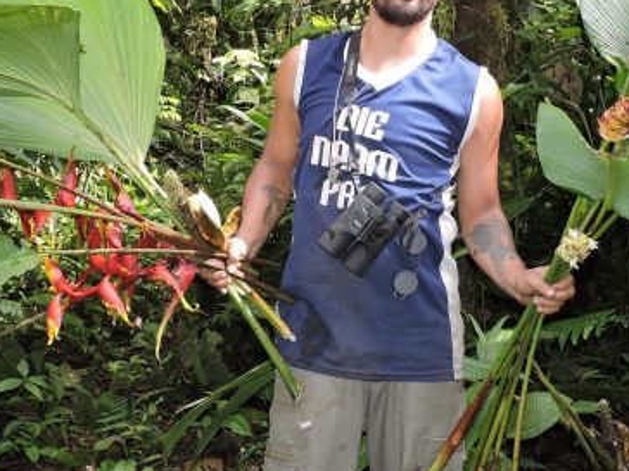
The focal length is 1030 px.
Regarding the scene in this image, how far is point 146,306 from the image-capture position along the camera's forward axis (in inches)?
158

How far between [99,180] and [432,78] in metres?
2.47

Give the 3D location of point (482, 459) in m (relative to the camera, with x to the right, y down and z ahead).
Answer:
(0.32, 0.42, 1.93)

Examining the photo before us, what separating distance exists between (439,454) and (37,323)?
1.88 m

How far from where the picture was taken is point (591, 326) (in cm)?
242

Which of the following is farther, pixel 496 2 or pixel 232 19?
pixel 232 19

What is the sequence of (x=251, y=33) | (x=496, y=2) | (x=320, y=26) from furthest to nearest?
(x=251, y=33), (x=320, y=26), (x=496, y=2)

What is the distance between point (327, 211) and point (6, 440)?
1.57m

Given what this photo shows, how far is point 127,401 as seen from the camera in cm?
338

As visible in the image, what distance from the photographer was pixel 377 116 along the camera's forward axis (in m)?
1.97

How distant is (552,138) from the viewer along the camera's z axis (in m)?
1.56

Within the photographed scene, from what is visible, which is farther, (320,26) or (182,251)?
(320,26)

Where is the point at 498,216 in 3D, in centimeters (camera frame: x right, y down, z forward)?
(38, -4, 209)

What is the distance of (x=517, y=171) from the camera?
283cm

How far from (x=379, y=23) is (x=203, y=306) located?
172 centimetres

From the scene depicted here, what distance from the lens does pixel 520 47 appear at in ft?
9.27

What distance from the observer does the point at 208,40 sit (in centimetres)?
617

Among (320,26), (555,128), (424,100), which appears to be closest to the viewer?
(555,128)

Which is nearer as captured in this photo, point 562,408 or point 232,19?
point 562,408

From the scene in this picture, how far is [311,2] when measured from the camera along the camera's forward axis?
181 inches

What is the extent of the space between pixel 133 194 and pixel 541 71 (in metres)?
2.53

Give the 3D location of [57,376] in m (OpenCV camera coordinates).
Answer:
(-0.83, 0.45, 3.37)

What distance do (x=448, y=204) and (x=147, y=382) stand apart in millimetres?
1754
